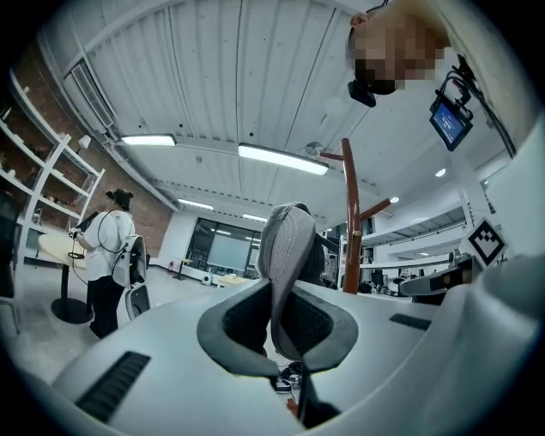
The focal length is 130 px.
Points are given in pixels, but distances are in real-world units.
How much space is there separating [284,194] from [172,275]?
4.728 meters

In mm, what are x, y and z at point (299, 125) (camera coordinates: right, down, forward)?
(340, -1169, 1426)

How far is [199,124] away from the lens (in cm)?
151.6

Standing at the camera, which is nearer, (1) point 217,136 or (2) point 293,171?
(1) point 217,136

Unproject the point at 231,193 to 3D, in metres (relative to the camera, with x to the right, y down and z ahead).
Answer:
(-1.137, -0.677, 3.459)

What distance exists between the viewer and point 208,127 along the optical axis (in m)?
1.578

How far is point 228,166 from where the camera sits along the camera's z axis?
2.413 m

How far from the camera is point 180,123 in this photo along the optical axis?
1.479m

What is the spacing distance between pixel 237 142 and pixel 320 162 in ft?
4.225

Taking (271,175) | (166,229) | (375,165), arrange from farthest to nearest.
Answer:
1. (166,229)
2. (271,175)
3. (375,165)

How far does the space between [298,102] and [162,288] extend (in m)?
4.507

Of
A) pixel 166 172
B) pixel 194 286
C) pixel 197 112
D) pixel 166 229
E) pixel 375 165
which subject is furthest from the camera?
pixel 166 229

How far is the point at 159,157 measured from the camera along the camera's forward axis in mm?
2267

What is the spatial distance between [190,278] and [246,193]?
13.250ft

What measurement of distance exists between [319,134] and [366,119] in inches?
23.76

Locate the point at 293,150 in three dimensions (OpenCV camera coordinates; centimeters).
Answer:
(31.4, -102.2, 182.5)

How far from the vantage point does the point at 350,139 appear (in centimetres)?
142.1

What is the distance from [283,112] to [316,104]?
0.388 metres

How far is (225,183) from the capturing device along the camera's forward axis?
301.6cm

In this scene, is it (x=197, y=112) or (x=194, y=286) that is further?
(x=194, y=286)

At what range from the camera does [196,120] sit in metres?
1.460

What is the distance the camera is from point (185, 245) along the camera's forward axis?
14.050ft
